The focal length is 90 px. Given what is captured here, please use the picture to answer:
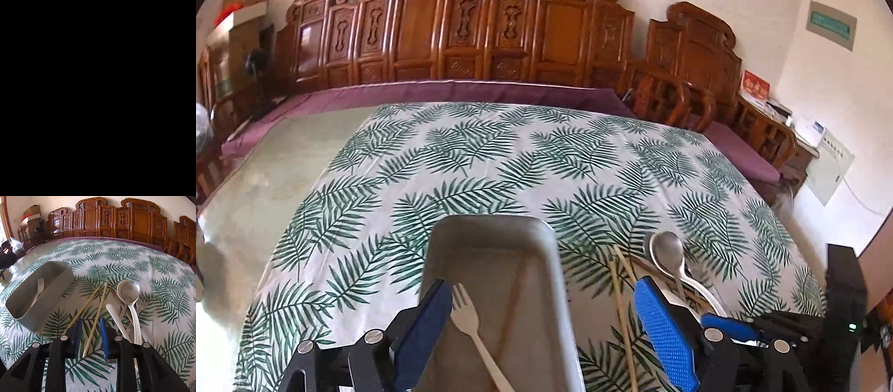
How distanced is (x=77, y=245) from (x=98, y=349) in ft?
1.93

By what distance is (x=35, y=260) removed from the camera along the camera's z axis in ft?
1.51

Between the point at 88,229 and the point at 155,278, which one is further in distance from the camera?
the point at 88,229

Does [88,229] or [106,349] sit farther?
[88,229]

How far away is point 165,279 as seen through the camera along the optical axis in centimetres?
26.7

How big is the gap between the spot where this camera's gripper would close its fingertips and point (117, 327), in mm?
65

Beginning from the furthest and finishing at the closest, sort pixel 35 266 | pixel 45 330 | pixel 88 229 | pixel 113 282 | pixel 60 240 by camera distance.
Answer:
pixel 60 240 > pixel 88 229 > pixel 35 266 > pixel 113 282 > pixel 45 330

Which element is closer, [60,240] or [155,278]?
[155,278]

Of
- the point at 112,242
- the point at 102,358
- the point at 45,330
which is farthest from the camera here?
the point at 112,242

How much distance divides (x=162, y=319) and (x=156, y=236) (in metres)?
1.17

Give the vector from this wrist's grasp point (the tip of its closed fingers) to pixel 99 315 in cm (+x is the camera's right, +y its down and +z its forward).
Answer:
(1.2, 0.4, 6.3)

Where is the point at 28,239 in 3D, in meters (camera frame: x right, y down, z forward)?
(-1.269, -1.062, 1.155)

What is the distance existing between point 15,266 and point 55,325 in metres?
0.68

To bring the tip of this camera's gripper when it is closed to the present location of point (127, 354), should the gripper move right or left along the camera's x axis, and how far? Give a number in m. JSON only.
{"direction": "right", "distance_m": 0.031}

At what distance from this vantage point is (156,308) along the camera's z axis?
19.3cm

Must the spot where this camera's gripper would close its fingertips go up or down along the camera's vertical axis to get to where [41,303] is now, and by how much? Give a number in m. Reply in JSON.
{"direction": "up", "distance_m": 0.023}

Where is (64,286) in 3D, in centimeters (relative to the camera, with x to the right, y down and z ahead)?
(-8.8, -2.1, 23.3)

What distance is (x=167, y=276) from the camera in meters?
0.28

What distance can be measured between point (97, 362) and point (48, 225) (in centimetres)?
214.9

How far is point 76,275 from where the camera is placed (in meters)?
0.29

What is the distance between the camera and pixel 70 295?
0.767 ft

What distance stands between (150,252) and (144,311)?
0.43m

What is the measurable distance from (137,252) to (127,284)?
1.011ft

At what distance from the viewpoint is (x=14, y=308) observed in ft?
0.61

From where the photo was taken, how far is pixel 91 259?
369 millimetres

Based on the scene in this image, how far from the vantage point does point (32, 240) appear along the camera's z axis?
48.01 inches

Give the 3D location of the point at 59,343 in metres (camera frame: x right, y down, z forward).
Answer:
(-0.031, 0.041, 0.063)
